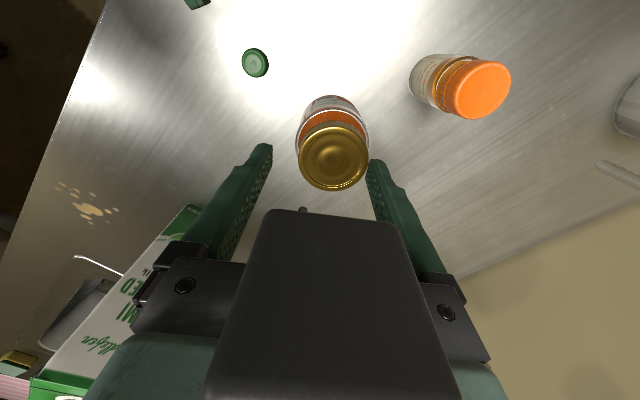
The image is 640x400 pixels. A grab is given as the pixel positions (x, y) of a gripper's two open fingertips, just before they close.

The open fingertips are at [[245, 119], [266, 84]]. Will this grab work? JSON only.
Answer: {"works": false, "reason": "misses"}

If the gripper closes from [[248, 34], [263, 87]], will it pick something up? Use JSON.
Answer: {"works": true}

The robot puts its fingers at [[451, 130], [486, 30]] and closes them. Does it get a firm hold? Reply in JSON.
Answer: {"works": true}

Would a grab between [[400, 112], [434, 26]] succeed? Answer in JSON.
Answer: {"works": false, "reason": "misses"}

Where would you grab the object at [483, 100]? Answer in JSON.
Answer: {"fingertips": [[438, 123], [481, 41]]}

